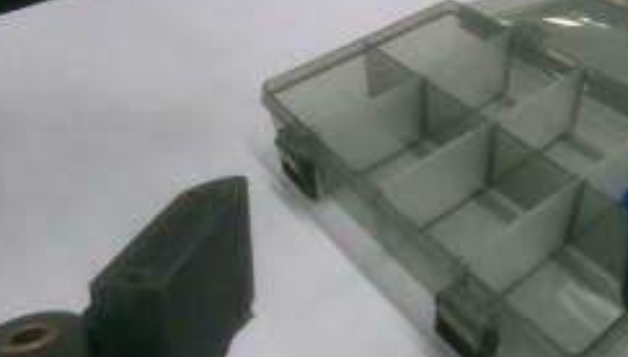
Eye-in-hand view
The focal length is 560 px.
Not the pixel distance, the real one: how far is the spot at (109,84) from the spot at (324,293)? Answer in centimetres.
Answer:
22.9 cm
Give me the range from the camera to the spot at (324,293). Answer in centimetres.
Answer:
24.0 cm
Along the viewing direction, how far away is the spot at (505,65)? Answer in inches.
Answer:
11.9 in
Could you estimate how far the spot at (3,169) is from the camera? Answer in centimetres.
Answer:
33.4 cm
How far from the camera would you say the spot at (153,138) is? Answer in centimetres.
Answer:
33.6 cm
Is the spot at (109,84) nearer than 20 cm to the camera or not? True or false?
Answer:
false
